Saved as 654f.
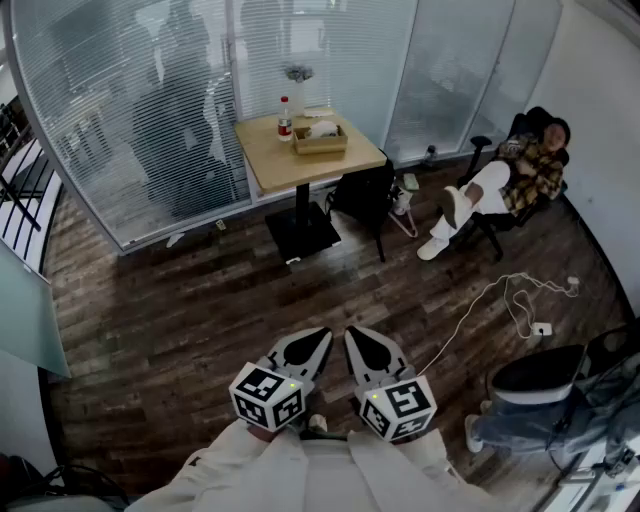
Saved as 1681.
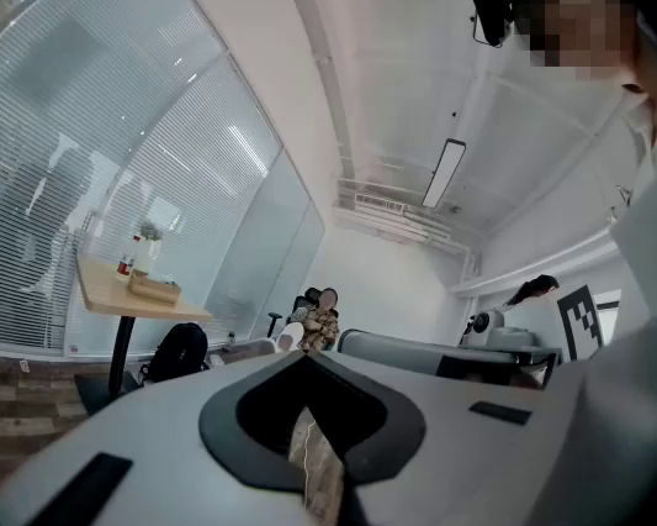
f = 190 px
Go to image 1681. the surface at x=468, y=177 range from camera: 7.3 ft.
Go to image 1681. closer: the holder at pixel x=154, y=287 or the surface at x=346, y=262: The holder at pixel x=154, y=287.
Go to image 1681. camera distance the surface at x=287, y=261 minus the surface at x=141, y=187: 6.3 ft.
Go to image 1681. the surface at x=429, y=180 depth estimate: 9.0 ft.
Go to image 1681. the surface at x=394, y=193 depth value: 10.9 ft.
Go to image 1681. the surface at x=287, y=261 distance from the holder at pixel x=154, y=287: 6.7 ft.
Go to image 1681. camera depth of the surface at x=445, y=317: 10.1 ft.
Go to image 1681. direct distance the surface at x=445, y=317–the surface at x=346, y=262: 6.9 ft.
